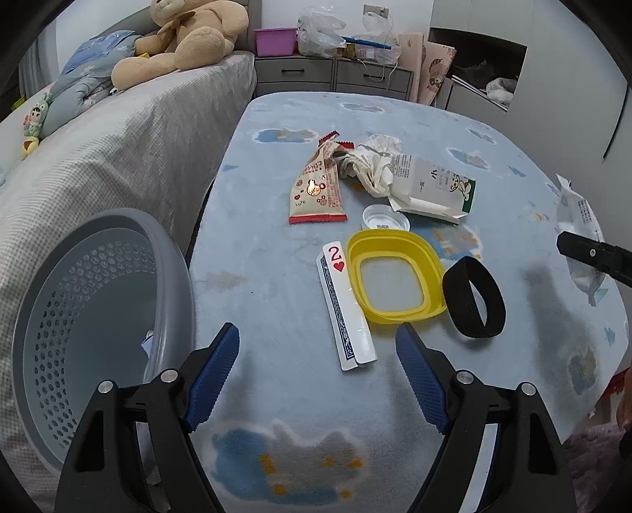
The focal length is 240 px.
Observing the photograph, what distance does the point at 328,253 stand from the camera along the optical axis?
16.4 centimetres

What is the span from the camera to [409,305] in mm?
159

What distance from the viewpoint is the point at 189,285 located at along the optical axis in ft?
0.49

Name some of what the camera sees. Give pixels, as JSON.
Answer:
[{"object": "grey perforated basket", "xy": [94, 308]}]

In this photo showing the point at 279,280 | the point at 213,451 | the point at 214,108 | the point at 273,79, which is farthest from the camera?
the point at 273,79

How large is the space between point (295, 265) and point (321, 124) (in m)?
0.27

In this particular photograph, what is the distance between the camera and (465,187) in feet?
0.64

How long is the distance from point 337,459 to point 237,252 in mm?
154

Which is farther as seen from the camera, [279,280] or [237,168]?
[237,168]

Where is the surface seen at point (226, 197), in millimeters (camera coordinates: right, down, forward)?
(-86, -69, 213)

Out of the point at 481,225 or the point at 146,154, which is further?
the point at 146,154

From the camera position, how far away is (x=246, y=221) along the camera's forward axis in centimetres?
19.5

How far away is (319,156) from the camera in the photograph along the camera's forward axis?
0.20 m

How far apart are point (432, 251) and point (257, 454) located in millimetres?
177

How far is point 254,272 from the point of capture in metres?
0.17

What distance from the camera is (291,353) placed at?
0.14 m

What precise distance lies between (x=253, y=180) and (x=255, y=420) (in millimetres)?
213

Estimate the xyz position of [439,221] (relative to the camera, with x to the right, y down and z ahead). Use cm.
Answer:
(11.8, -4.7, 21.1)
